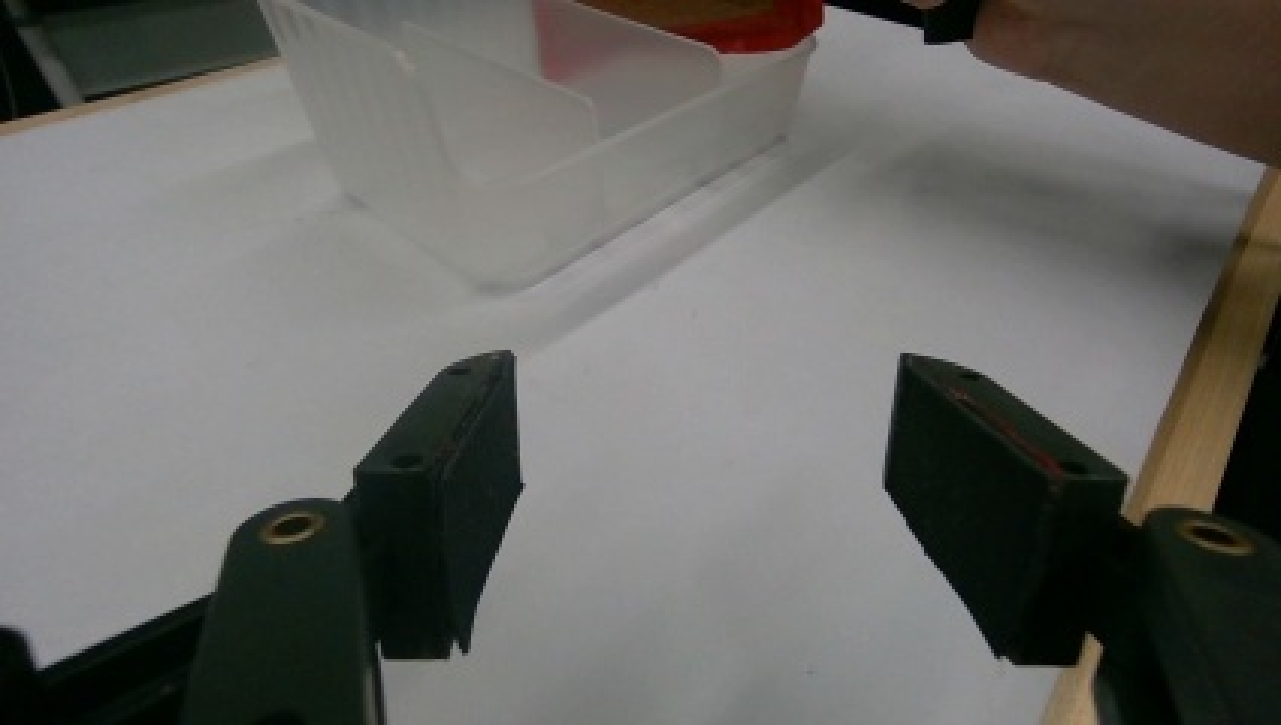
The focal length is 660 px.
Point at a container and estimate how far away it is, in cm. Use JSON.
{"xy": [521, 119], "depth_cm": 26.9}
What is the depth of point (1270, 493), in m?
0.207
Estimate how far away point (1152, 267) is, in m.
0.293
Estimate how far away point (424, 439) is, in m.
0.075
